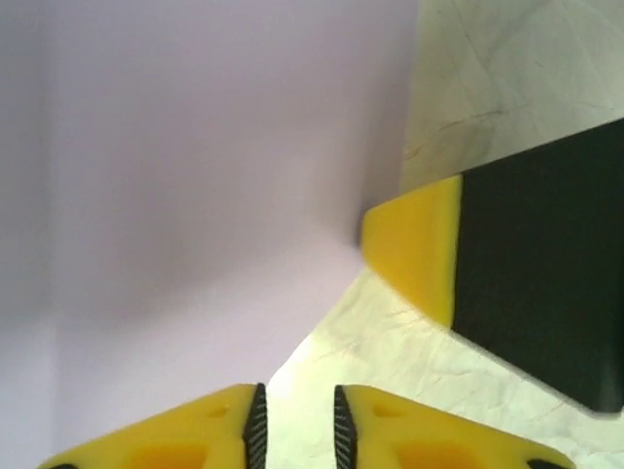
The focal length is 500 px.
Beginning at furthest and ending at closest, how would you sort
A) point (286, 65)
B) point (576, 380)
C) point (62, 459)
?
point (286, 65) → point (576, 380) → point (62, 459)

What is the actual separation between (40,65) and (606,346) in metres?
0.125

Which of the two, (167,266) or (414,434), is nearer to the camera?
(414,434)

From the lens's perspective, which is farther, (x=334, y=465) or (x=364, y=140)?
(x=334, y=465)

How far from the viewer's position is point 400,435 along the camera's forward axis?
0.072 m

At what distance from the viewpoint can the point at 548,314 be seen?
0.337 feet

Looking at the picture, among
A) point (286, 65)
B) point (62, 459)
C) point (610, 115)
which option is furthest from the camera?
point (610, 115)

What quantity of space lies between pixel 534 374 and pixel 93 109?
0.108m

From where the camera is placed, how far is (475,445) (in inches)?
2.69

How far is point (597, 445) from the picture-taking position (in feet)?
0.800

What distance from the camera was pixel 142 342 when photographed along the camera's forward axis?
0.121m

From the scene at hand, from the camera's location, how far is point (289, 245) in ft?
0.443

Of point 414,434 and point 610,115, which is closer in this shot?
point 414,434

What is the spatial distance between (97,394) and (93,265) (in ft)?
0.105

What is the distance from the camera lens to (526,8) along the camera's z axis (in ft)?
0.524

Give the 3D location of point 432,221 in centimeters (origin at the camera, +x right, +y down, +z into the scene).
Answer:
(2.7, -0.3, 11.5)

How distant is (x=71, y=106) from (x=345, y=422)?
0.270 feet

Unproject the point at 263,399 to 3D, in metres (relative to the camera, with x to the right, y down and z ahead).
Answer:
(-0.008, 0.028, 0.084)

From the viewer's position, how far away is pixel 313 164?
0.438 ft

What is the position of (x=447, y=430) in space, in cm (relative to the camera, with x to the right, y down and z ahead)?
(1.9, 2.8, 7.2)

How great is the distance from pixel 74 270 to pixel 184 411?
49mm

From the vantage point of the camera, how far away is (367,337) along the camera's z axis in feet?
0.513

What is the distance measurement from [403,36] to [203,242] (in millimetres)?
79
